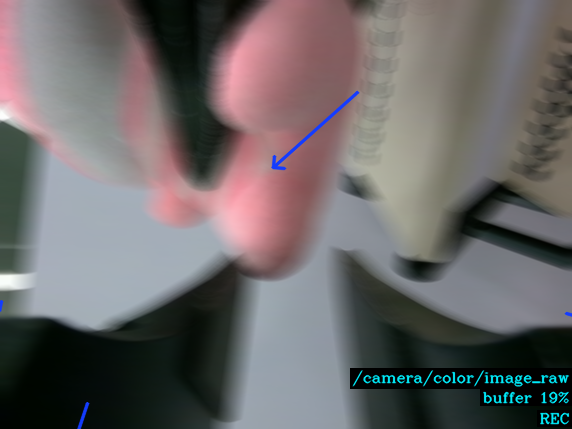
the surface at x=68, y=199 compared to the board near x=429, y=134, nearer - the board near x=429, y=134
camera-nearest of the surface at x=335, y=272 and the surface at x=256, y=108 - the surface at x=256, y=108
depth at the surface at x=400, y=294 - 96 millimeters
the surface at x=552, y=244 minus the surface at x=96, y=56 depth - 206 millimeters
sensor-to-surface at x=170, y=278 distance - 587 millimeters
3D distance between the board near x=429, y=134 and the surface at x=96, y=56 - 196 millimeters
